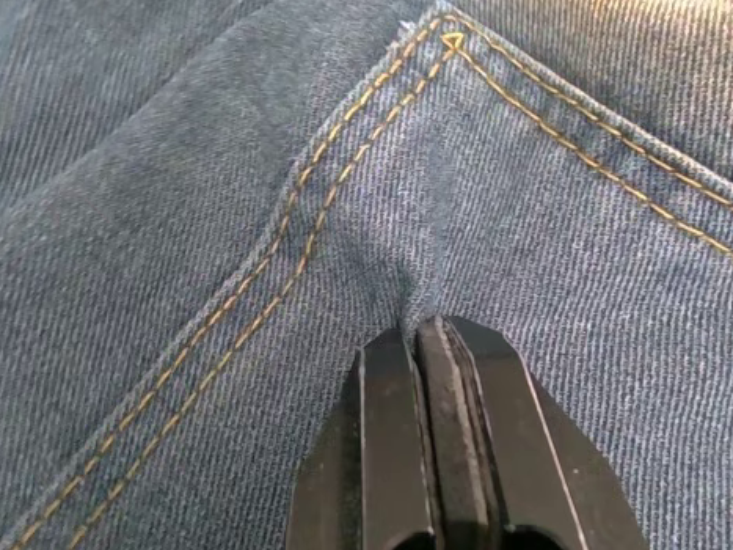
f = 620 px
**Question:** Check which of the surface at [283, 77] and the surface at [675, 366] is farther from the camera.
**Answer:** the surface at [283, 77]

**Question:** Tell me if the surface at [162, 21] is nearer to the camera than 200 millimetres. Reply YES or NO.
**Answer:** YES

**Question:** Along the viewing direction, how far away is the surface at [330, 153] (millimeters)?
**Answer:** ~106 millimetres

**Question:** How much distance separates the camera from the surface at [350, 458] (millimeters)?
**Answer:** ~65 millimetres

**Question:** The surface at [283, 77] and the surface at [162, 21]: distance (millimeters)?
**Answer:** ~36 millimetres

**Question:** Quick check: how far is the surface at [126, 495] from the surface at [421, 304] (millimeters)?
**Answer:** ~53 millimetres

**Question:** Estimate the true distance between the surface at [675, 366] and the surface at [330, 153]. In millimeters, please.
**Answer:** ~65 millimetres

